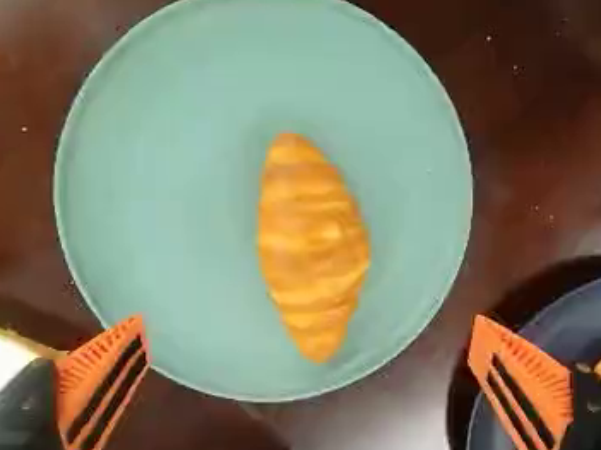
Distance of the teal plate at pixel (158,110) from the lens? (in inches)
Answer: ~9.7 in
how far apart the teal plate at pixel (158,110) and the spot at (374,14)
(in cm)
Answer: ~14.5 cm
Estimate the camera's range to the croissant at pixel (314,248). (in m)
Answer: ~0.229 m
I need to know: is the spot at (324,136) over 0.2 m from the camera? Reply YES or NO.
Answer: YES
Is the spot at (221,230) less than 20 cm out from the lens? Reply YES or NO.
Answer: NO
